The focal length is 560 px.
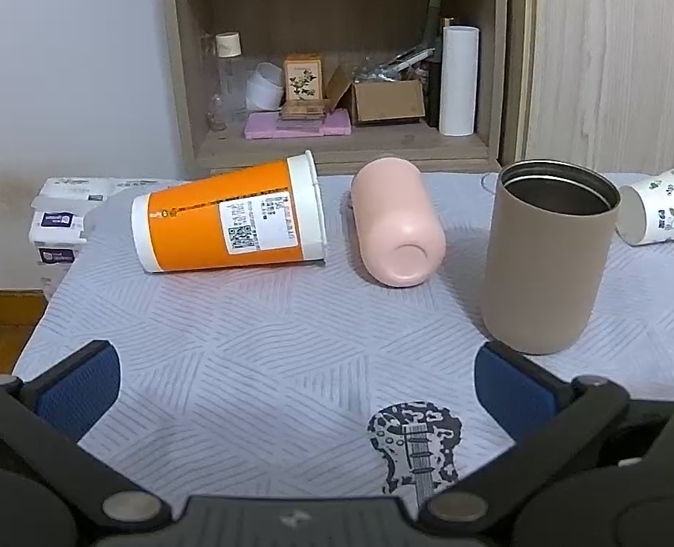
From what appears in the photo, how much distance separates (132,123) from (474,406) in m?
1.067

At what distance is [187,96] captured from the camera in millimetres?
782

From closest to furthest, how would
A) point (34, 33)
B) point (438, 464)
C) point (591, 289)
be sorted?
point (438, 464)
point (591, 289)
point (34, 33)

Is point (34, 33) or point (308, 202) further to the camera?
point (34, 33)

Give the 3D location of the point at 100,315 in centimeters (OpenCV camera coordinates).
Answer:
(-16.8, 3.3, 37.3)

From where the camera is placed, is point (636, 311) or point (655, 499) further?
point (636, 311)

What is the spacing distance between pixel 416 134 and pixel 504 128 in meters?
0.148

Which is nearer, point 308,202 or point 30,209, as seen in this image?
point 308,202

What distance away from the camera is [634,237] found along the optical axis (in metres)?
0.438

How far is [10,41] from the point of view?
1007 mm

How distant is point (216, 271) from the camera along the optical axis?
41.8cm

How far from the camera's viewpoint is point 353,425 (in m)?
0.297

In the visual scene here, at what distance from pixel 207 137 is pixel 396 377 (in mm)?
691

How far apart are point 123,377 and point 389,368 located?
163 millimetres

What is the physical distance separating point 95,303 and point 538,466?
0.373 meters

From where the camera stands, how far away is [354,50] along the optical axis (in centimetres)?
100.2

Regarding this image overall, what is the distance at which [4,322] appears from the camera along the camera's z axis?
1417mm

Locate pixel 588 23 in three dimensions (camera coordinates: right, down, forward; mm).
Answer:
(363, -340, 669)

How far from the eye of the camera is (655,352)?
330 millimetres

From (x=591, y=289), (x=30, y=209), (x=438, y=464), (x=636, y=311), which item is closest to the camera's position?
(x=438, y=464)

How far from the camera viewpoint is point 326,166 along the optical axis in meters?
0.811

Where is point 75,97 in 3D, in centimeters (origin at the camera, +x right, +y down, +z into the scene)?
(-58.2, -38.6, 109.8)

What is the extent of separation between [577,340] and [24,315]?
1.492 m
